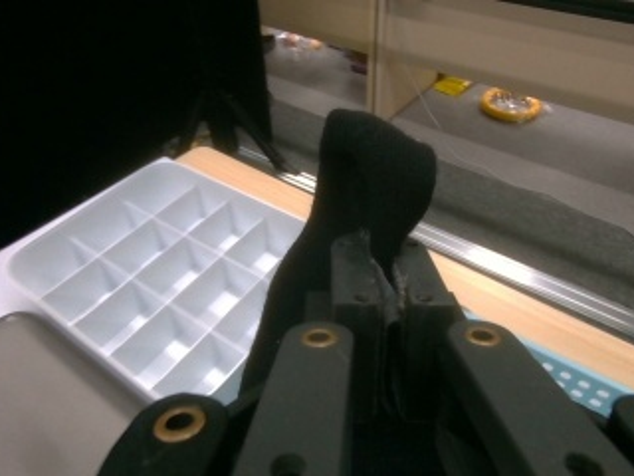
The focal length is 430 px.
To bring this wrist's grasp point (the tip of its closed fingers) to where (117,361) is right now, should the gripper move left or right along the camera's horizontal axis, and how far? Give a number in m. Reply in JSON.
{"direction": "left", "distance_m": 0.207}

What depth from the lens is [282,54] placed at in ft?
8.416

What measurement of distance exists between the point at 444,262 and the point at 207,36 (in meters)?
1.231

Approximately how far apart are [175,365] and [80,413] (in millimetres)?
120

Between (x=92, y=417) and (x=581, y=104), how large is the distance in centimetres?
155.1

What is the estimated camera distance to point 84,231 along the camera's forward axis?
0.543 meters

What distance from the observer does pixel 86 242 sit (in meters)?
0.548

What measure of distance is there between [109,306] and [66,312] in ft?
0.231

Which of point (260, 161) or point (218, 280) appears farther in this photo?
point (260, 161)

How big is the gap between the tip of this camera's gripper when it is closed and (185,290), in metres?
0.391

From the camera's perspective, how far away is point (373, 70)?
1.732m

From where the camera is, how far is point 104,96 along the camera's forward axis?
1238mm

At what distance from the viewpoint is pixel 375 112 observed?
186.6 cm

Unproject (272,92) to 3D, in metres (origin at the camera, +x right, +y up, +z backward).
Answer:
(-0.229, 0.758, -2.250)

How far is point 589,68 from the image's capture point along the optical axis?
128.3cm

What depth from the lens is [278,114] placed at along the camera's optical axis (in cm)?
210.1

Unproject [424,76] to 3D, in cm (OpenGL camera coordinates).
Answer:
(52.7, 78.6, -207.2)

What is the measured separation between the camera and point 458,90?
2122 millimetres

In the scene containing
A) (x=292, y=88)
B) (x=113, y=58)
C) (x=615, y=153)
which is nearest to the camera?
(x=113, y=58)

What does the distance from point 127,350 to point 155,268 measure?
105 mm

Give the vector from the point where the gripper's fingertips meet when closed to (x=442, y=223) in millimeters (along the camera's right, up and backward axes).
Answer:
(433, 59, -1396)

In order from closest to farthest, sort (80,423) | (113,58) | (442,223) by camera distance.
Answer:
1. (80,423)
2. (113,58)
3. (442,223)

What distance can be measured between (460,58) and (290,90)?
1.003 metres

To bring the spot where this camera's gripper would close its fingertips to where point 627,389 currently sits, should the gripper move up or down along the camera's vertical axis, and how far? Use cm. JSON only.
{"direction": "down", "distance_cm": 11.5}

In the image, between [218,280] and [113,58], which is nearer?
[218,280]

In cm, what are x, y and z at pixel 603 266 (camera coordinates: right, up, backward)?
(90.9, -9.1, -132.4)

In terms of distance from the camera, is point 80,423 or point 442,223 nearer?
point 80,423
